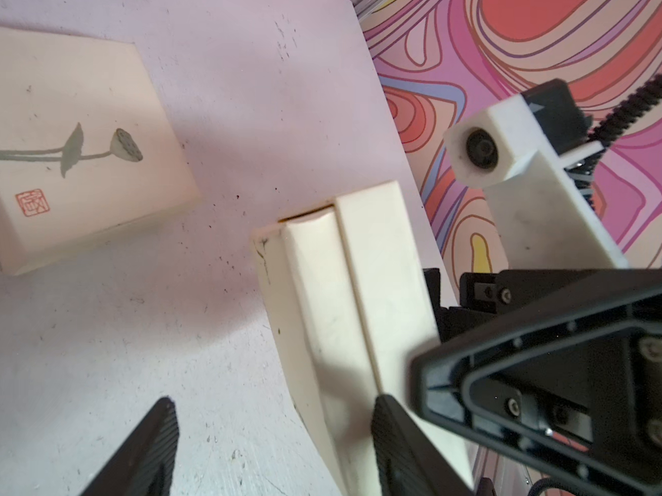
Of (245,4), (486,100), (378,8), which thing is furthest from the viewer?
(378,8)

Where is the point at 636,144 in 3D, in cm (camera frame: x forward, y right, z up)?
(53.1, 40.5, 13.5)

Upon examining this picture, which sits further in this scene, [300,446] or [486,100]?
[486,100]

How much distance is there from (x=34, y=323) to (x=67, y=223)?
4.8 cm

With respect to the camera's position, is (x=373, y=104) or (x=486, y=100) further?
(x=486, y=100)

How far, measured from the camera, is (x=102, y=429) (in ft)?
0.460

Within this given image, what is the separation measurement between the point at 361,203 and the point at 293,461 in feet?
0.655

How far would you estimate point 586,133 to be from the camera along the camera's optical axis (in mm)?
170

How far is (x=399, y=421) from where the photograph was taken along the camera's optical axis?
88mm

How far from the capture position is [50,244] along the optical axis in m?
0.108

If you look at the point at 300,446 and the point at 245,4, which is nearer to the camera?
the point at 300,446

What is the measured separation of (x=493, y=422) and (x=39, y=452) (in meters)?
0.162

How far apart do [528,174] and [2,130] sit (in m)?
0.218

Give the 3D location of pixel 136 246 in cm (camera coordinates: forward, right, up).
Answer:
(17.2, -10.7, 0.1)

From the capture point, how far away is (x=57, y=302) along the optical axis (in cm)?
13.5

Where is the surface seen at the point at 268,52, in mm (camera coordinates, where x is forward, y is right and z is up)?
(339, -67, 192)

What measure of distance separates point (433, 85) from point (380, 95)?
115 millimetres

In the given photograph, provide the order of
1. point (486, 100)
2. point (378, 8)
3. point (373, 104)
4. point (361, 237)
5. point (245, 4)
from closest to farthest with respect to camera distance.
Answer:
point (361, 237) < point (245, 4) < point (373, 104) < point (486, 100) < point (378, 8)

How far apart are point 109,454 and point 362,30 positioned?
769 mm

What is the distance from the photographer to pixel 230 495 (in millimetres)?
187

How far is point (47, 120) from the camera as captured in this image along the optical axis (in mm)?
116

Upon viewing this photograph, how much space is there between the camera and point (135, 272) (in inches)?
6.64

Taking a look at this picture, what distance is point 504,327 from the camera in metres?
0.112
